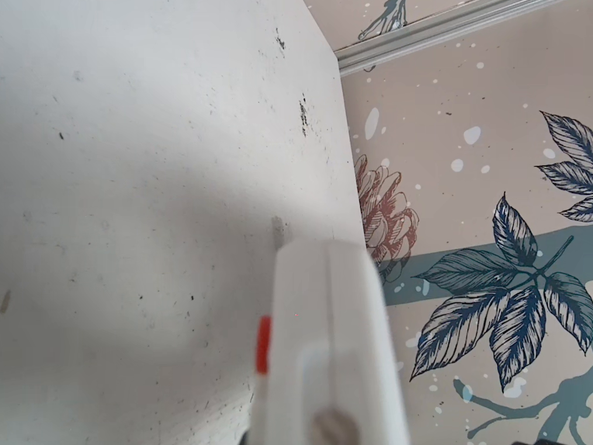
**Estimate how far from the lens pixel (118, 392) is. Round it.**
Close to 7 inches.

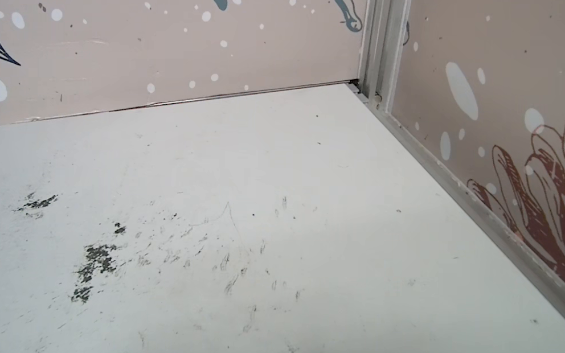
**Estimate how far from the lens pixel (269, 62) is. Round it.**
Close to 19 inches.

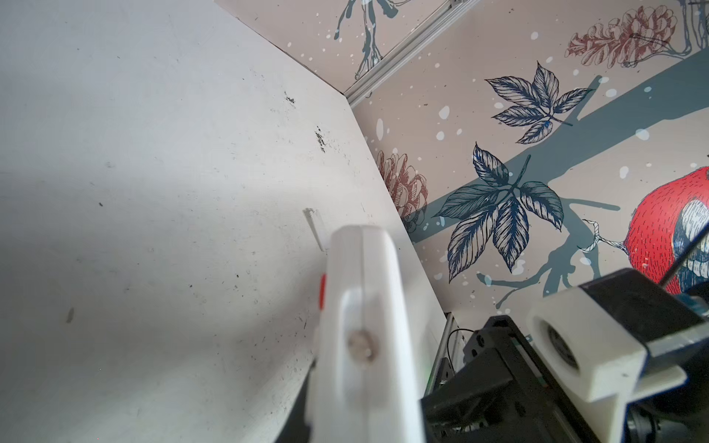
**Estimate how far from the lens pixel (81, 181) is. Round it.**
Close to 7 inches.

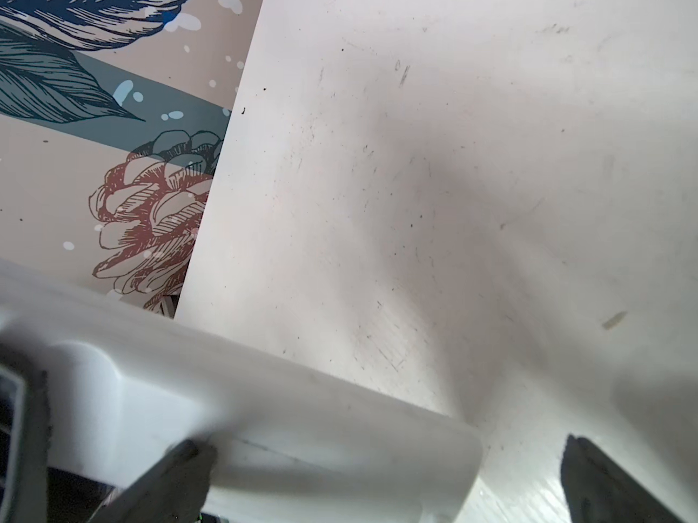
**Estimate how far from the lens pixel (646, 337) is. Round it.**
Close to 4 inches.

